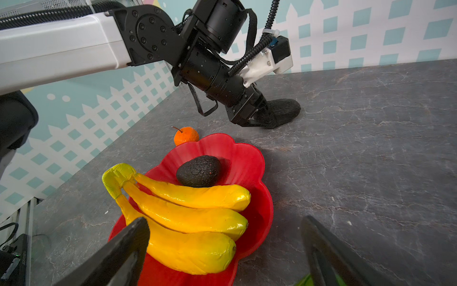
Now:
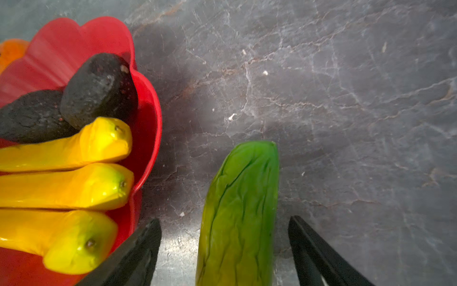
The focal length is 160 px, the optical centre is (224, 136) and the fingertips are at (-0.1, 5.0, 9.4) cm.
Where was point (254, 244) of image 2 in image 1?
out of view
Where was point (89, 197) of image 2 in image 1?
[224, 226]
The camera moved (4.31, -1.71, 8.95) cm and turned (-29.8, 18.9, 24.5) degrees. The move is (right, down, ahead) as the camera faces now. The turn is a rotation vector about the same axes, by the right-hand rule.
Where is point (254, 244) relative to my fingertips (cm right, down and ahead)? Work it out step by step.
In image 1: out of view, so can't triangulate
Estimated depth: about 9.1 cm
Right of the camera: about 1.7 cm
Down from the camera: about 5.8 cm
Offset = (right, down, depth) - fingertips = (1.7, 5.8, 9.1) - (-0.1, 5.0, 9.4) = (1.8, 0.8, -0.3) cm
Is that point where the fingertips would close? yes
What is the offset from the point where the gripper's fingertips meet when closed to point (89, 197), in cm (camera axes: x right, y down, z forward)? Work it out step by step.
In image 1: (224, 226)
Lens distortion: small
Corrected for the turn = (224, 226) rotated by (29.8, -18.9, -24.5) degrees = (191, 141)
Disparity in x = 191 - 89 = 102 px
Pixels from centre = 191 - 224 = -33 px
Depth = (focal length * move right - pixels from centre * move ahead) / disparity = (160 * 4.31 - (-33) * 8.95) / 102 = (689.6 - (-295.35)) / 102 = 984.95 / 102 = 9.7 cm
Right of the camera: about -8.2 cm
Down from the camera: about 3.5 cm
Offset = (right, down, depth) - fingertips = (-8.2, 3.5, 9.7) - (-0.1, 5.0, 9.4) = (-8.1, -1.5, 0.3) cm
Is that point where the fingertips would close? no
